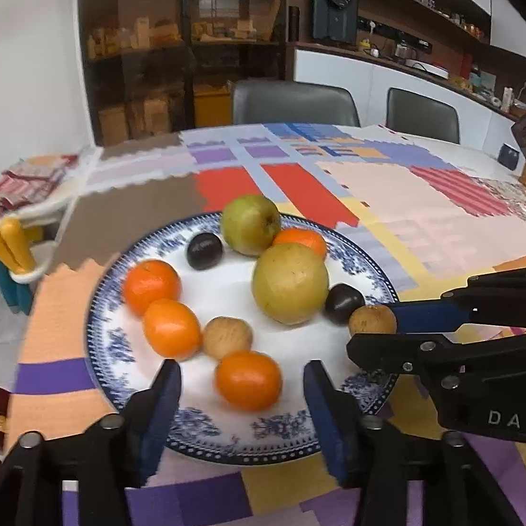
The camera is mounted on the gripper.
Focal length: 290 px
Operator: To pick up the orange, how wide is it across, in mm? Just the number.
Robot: 33
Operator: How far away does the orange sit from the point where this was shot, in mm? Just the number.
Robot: 132
